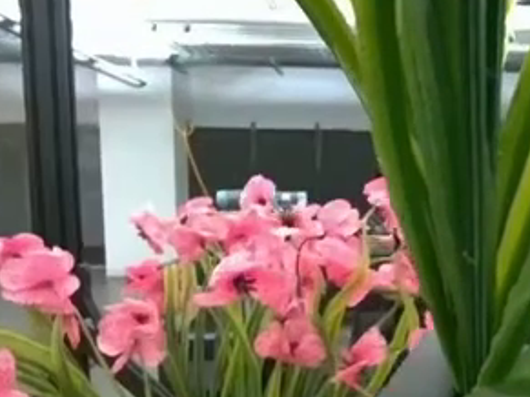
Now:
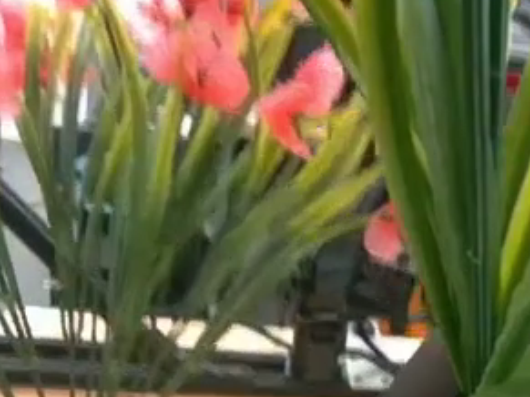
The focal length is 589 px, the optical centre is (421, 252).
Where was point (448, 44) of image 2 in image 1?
moved
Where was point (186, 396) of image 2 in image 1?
out of view
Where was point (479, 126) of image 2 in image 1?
moved
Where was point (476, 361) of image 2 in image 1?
on the gripper
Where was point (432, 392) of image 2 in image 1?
on the gripper
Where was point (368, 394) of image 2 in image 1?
out of view
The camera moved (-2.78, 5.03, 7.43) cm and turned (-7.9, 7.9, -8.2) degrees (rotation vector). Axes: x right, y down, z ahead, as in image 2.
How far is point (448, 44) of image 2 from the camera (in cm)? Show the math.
In image 1: it moved, so can't triangulate
Depth by eye ≈ 7.5 cm
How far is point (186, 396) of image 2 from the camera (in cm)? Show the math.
In image 1: out of view, so can't triangulate
Depth by eye ≈ 57.7 cm
